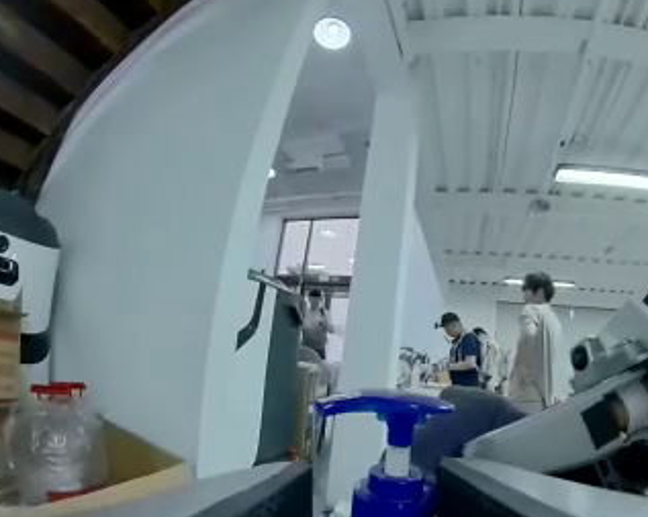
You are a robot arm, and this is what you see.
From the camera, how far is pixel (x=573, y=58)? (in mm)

1396 mm from the camera.

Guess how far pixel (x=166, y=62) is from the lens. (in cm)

Looks like 135.9 cm.

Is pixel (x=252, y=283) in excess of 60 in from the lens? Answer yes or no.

no

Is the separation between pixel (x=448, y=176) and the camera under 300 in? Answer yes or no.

yes

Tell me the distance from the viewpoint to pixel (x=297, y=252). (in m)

Depth: 5.244 m.

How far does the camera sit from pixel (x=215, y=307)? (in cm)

Around 70.8 cm.

